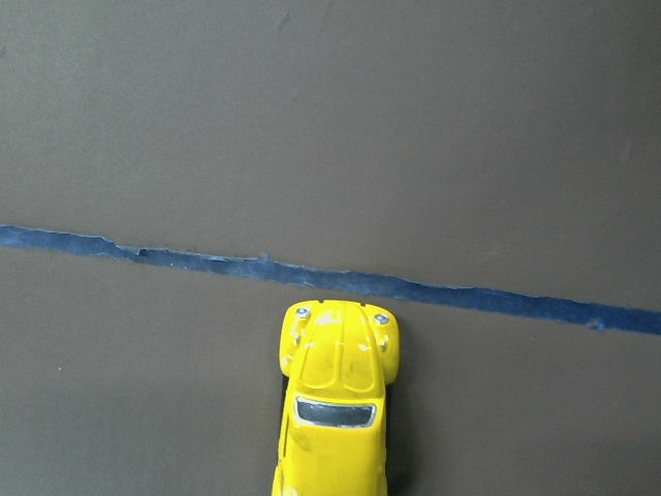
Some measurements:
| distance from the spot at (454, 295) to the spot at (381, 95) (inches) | 3.6 |
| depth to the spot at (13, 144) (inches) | 8.4 |
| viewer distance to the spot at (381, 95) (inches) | 8.2 |
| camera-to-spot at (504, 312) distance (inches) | 8.2 |
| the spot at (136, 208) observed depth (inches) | 8.4 |
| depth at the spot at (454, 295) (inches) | 8.2 |
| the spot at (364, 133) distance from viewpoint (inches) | 8.2 |
